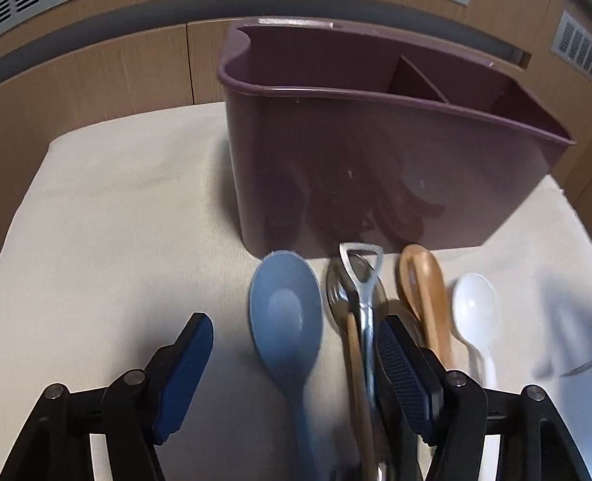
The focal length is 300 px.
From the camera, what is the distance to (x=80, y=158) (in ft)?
0.673

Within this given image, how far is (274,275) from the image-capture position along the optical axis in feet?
0.442

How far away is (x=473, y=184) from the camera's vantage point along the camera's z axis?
12.4cm

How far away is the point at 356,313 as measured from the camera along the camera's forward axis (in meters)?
0.140

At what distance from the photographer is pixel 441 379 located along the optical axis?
0.235 ft

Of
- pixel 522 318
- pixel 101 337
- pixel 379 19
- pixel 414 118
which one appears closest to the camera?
pixel 414 118

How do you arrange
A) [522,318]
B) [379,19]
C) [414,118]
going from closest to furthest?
[414,118], [522,318], [379,19]

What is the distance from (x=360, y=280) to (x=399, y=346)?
0.060m

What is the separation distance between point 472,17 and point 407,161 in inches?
11.29

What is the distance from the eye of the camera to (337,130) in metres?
0.093

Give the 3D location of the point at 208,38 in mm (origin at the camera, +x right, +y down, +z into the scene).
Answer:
(-78, -180, 213)

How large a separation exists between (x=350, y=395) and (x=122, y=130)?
27.7cm

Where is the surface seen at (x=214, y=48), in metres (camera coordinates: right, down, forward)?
(-0.073, -0.174, 0.222)

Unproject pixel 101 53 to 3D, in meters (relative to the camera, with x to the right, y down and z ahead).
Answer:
(-0.178, -0.171, 0.189)

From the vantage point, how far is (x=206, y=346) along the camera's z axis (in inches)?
4.01

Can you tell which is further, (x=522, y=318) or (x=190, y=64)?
(x=190, y=64)

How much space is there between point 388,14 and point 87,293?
342 mm

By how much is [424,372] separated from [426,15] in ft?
1.070

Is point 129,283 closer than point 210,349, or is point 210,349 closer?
point 210,349

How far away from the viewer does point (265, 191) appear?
118mm

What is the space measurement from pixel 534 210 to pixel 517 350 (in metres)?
0.147

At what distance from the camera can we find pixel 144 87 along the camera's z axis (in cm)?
23.2

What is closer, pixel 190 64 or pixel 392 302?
pixel 392 302
